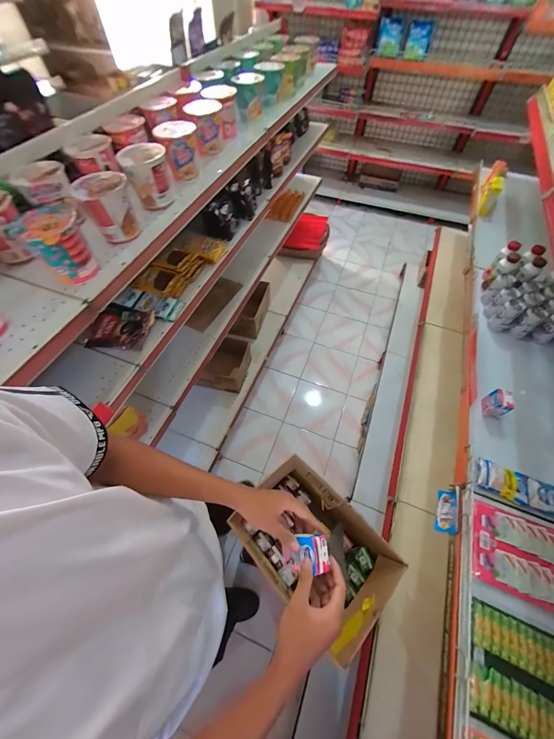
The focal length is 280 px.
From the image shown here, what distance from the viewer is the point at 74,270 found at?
1.768 ft

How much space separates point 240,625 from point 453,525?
0.963 meters

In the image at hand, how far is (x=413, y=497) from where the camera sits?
98.3 cm

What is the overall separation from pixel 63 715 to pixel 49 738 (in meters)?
0.011

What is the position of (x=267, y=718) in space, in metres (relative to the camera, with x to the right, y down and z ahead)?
(-0.012, 0.423, 0.336)

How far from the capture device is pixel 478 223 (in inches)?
49.68

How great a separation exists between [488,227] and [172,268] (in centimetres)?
142.7

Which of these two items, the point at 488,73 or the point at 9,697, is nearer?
the point at 9,697

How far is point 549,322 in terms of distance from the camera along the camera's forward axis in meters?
0.846

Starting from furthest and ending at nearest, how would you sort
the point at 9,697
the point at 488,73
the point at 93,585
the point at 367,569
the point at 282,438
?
the point at 488,73 → the point at 282,438 → the point at 367,569 → the point at 93,585 → the point at 9,697

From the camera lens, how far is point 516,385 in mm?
877

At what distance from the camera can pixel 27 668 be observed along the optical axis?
179 millimetres

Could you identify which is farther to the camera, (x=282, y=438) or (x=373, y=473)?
(x=282, y=438)

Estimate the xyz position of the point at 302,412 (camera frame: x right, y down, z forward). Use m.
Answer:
(0.149, 0.250, 1.610)

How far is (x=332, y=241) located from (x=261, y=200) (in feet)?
4.996

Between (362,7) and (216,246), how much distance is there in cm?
218.0

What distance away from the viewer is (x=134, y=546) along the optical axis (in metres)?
0.307

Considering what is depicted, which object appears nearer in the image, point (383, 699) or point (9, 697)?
point (9, 697)

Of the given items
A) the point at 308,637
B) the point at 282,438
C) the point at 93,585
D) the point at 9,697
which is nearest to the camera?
the point at 9,697

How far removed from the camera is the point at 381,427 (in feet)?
4.656

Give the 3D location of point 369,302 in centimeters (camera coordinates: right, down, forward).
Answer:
(68.1, -49.3, 203.9)

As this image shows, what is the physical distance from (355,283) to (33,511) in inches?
88.17

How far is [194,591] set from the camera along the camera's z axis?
44.8cm
